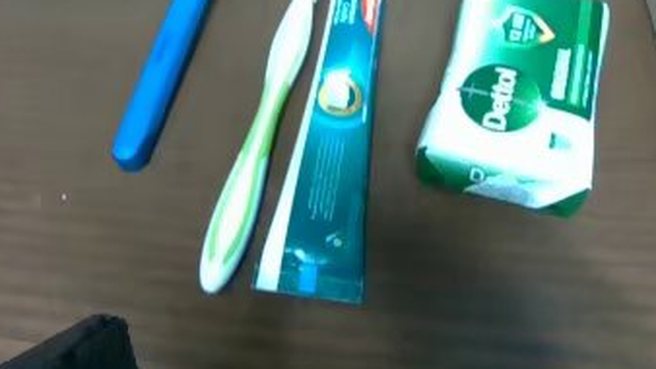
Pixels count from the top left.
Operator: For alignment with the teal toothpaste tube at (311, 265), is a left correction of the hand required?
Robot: yes
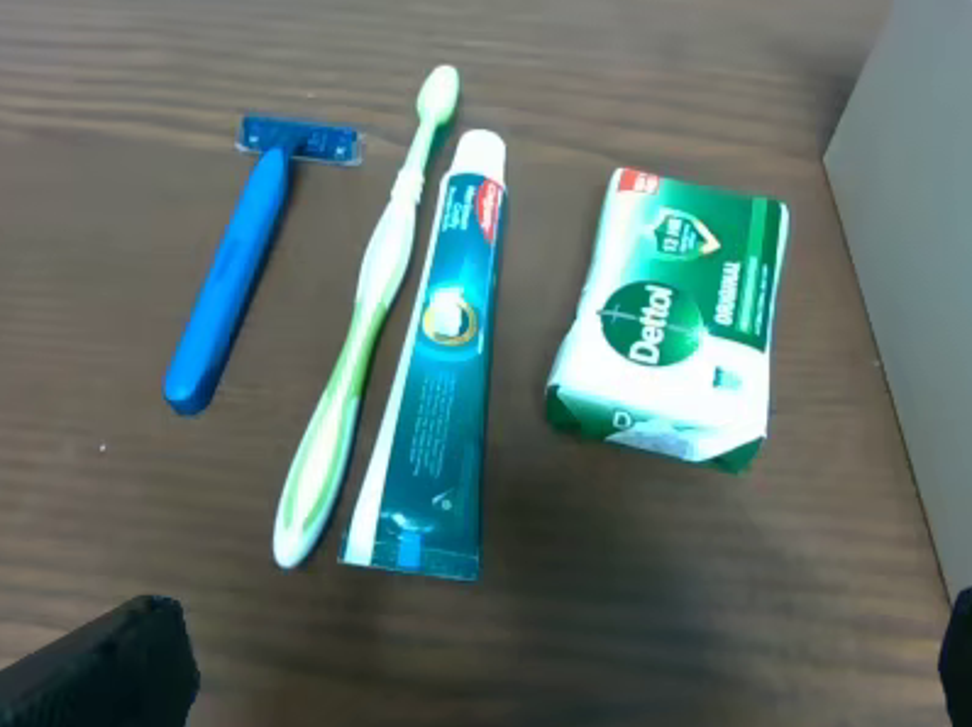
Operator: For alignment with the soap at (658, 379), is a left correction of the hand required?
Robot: no
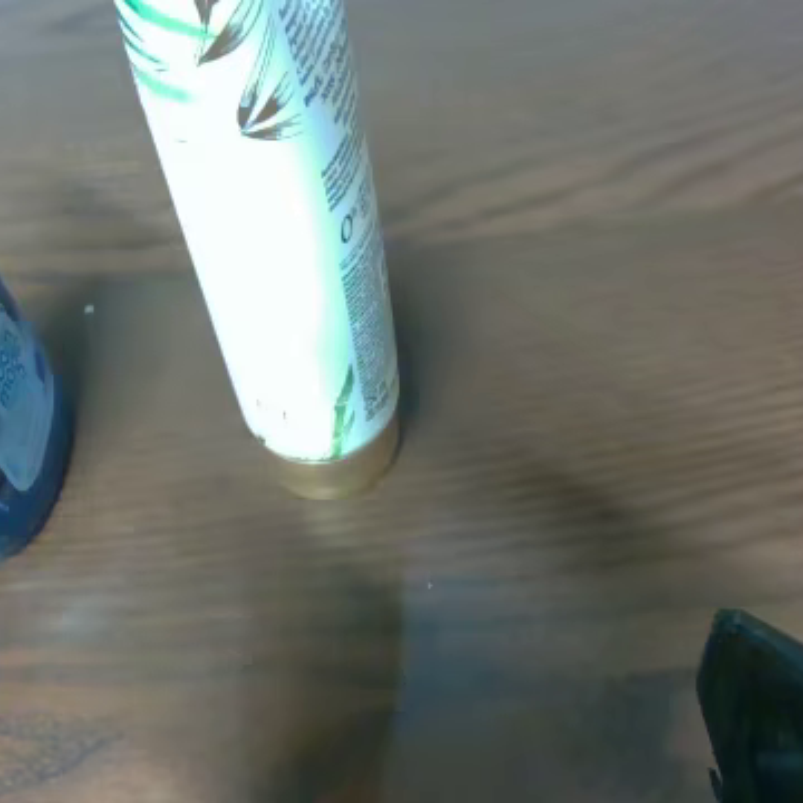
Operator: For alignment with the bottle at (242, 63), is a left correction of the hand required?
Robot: yes
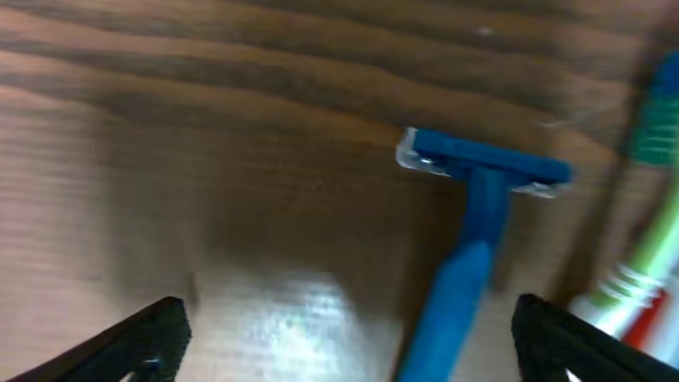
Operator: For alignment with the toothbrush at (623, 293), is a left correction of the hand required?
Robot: no
